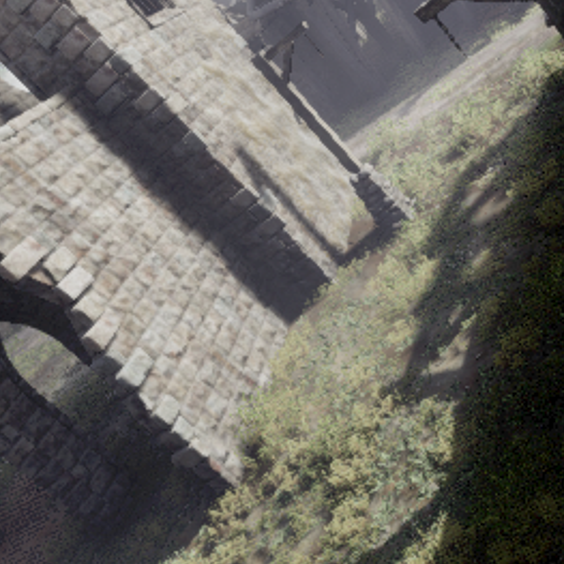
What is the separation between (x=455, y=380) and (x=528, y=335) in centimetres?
135

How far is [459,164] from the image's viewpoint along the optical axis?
1689 centimetres

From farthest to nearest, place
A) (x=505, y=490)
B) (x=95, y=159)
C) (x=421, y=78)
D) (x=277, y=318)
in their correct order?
(x=421, y=78) > (x=277, y=318) > (x=95, y=159) > (x=505, y=490)

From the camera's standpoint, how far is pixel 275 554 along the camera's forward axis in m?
10.8

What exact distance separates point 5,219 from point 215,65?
7613 millimetres

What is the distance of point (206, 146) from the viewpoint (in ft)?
49.0

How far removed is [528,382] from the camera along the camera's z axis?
914 centimetres

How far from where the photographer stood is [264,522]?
11.5 metres

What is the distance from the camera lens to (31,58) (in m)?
14.8

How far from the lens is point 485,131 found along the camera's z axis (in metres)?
17.2

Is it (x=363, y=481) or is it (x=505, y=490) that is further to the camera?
(x=363, y=481)

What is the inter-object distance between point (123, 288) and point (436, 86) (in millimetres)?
14937

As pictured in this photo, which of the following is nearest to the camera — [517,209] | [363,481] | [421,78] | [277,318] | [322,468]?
[363,481]

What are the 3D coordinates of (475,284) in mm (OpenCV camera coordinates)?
(3560, 21, 12144)

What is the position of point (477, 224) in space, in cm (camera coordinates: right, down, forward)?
(418, -125, 1402)

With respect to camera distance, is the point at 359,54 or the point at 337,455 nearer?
the point at 337,455

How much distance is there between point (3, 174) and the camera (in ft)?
40.1

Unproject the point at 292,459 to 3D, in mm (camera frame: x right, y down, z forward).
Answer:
(277, 2966, 12004)

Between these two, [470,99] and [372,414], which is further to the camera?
[470,99]

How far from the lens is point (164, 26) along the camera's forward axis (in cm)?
1636

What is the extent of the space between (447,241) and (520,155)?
8.61 ft

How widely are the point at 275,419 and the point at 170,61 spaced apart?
8.30 meters

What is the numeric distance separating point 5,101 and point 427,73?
15.2m
